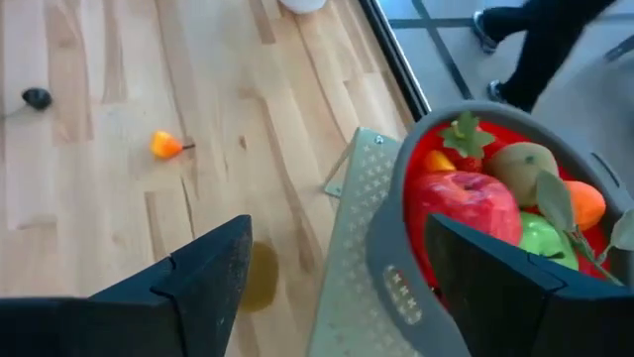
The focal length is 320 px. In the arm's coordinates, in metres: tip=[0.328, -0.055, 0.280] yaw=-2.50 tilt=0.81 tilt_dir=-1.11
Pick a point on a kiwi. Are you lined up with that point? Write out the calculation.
Kiwi: pixel (260, 275)
Where the gripper would land if lowered straight down: (276, 297)
Gap right in the image ≈ -0.021 m
Gap up in the image ≈ 0.021 m
Image right, in the arm's axes = (cos(yaw), sin(yaw)) = (cos(-2.50), sin(-2.50)) = (-0.801, -0.598)
Image up, in the arm's axes = (-sin(yaw), cos(yaw)) = (0.598, -0.801)
Move = gap right × image right + gap up × image up = -0.021 × (-0.801, -0.598) + 0.021 × (0.598, -0.801) = (0.029, -0.004) m
Goal = tip + move = (0.328, -0.055) + (0.029, -0.004) = (0.357, -0.059) m
Length of the move = √(0.029² + (-0.004)²) = 0.029 m
Lined up (within 0.02 m)? 0.029 ≥ 0.02, so no
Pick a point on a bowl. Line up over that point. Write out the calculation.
Bowl: pixel (495, 198)
Where the gripper would land if lowered straight down: (276, 297)
Gap right in the image ≈ 0.109 m
Gap up in the image ≈ 0.040 m
Image right, in the arm's axes = (cos(yaw), sin(yaw)) = (cos(-2.50), sin(-2.50)) = (-0.801, -0.598)
Image up, in the arm's axes = (-sin(yaw), cos(yaw)) = (0.598, -0.801)
Move = gap right × image right + gap up × image up = 0.109 × (-0.801, -0.598) + 0.040 × (0.598, -0.801) = (-0.063, -0.097) m
Goal = tip + move = (0.328, -0.055) + (-0.063, -0.097) = (0.265, -0.152) m
Length of the move = √((-0.063)² + (-0.097)²) = 0.116 m
Lined up before the move (within 0.02 m)? 0.116 ≥ 0.02, so no
